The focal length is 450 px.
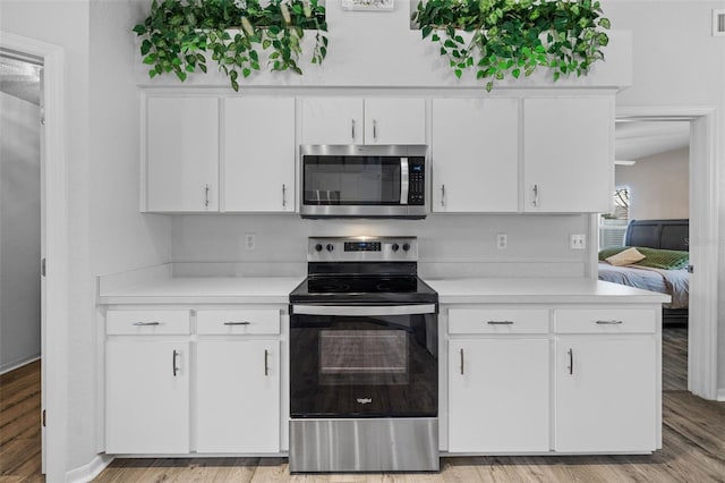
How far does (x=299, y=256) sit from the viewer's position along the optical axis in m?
2.99

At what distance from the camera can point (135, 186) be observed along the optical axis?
2.57 m

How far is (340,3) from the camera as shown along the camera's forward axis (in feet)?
8.49

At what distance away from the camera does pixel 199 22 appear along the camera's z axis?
2.55 meters

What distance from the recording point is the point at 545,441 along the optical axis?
2.30 meters

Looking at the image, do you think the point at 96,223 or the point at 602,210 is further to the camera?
the point at 602,210

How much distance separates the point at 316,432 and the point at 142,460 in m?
0.95

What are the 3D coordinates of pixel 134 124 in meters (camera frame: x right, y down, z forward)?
(-1.29, -0.66, 2.55)

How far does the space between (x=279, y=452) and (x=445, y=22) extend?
99.4 inches

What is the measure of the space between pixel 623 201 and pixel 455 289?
23.7 ft

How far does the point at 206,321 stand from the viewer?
2273 millimetres

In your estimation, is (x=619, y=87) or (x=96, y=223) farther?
(x=619, y=87)

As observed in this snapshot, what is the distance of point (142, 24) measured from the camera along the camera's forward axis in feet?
8.64

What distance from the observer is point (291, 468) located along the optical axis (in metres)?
2.25

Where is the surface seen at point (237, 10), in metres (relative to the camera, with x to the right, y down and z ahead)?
(-0.71, -1.31, 2.56)

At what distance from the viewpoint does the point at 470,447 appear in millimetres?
2309

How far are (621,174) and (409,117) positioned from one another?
720cm

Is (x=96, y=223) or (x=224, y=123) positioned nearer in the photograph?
(x=96, y=223)

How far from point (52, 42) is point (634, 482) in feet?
11.3

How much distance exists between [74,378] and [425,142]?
2191 millimetres

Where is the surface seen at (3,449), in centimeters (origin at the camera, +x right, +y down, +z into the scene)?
(-195, 113, 245)
